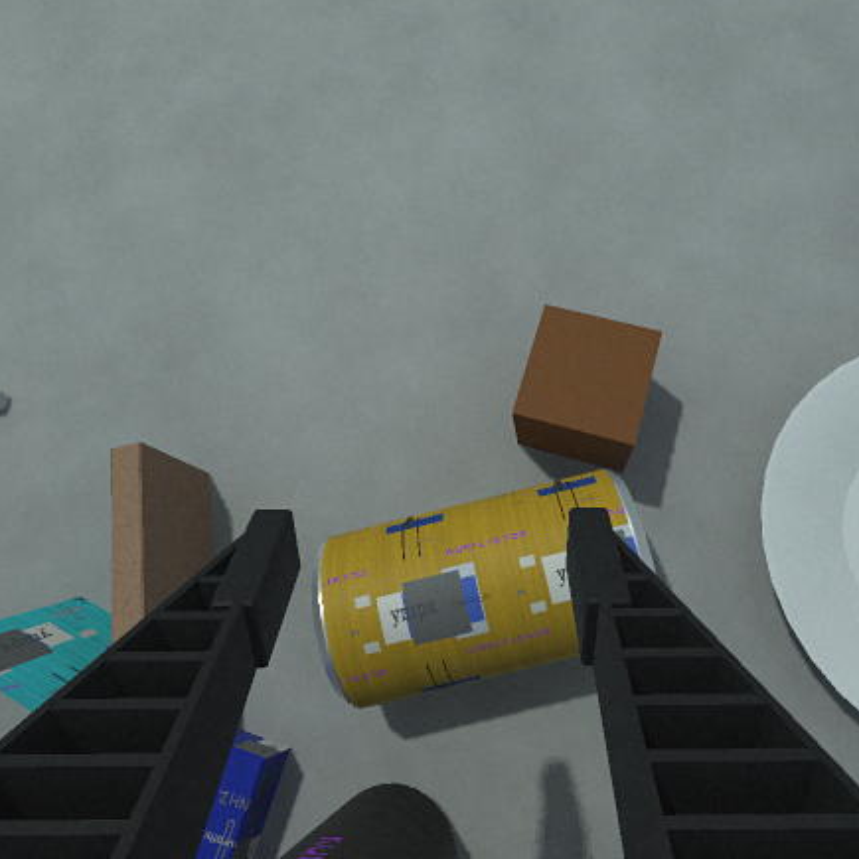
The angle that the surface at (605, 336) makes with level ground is 0 degrees.
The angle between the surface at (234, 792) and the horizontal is 0 degrees.
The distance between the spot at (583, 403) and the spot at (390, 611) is 11 cm.
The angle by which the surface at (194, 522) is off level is 90 degrees.
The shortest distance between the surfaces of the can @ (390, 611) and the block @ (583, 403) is 1 cm.
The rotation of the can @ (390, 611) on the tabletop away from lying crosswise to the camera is 12 degrees.
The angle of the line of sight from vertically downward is 19 degrees.
